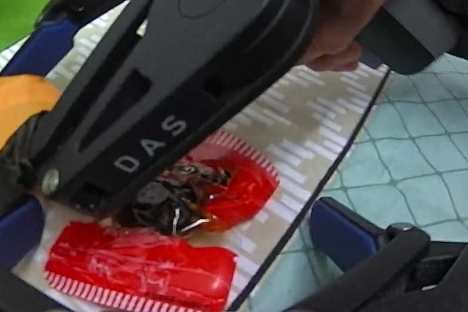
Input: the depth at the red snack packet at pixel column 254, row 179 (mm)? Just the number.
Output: 156
